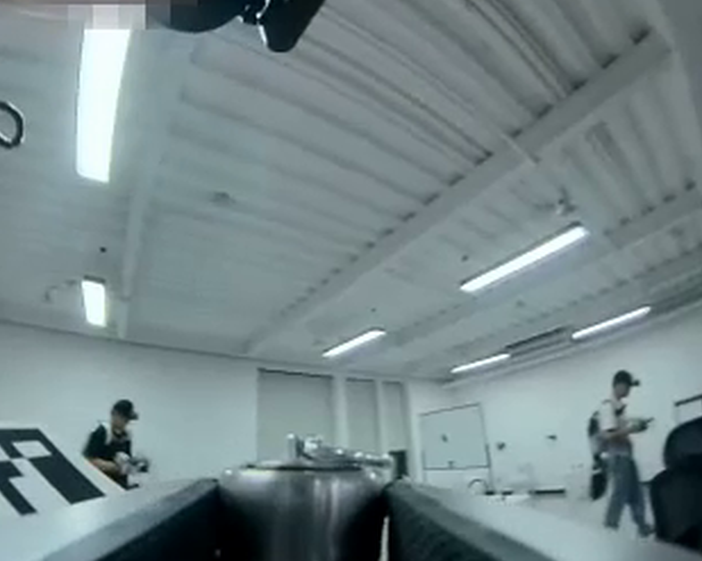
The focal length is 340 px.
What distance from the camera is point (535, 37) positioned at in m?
1.473

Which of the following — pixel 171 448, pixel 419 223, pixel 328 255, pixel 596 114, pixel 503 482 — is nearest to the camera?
pixel 596 114

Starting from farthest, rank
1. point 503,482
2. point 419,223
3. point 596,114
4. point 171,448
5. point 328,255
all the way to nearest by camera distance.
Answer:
point 503,482, point 171,448, point 328,255, point 419,223, point 596,114

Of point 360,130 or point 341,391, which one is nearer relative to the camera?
point 360,130

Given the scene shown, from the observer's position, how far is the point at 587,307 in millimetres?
4256

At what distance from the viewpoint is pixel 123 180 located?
1986 millimetres

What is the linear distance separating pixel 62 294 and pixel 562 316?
630.3 cm

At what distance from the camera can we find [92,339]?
367.9cm

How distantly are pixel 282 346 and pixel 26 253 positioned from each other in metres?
3.346

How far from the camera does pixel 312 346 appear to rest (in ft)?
15.854

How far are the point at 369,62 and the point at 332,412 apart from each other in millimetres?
4688

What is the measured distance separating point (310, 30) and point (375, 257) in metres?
1.874

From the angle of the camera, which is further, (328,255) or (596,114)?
(328,255)

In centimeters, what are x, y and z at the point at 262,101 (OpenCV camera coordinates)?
(-44.9, -96.4, 169.4)

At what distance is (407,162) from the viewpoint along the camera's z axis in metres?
2.212

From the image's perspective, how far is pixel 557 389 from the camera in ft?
15.488

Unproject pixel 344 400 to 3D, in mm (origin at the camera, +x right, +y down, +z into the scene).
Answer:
(-81, 1843, 5079)

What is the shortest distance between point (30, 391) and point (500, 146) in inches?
211.64

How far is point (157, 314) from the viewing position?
151.21 inches

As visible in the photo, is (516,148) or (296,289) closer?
(516,148)

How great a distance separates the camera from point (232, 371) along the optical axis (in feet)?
15.148

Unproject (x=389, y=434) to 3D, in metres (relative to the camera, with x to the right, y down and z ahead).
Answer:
(0.641, 2.393, 5.071)

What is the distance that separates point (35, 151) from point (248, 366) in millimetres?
3856
